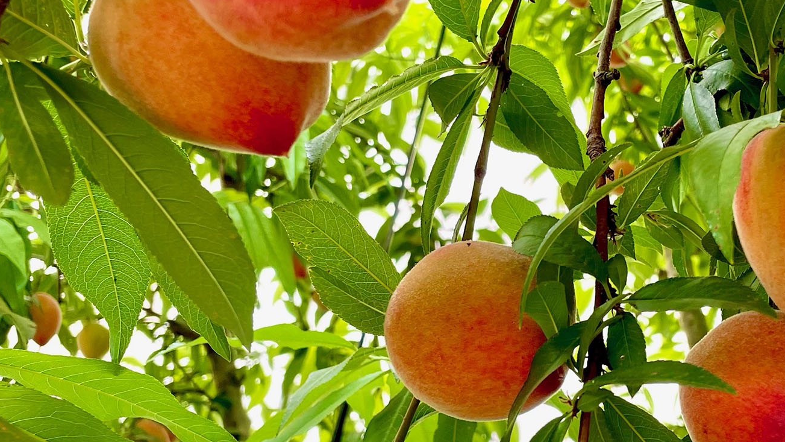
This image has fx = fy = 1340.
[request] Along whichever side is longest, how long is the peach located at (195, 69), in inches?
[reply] 2.6
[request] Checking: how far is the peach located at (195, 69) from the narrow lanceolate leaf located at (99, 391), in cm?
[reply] 17.4
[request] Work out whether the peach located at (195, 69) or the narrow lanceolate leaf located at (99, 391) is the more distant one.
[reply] narrow lanceolate leaf
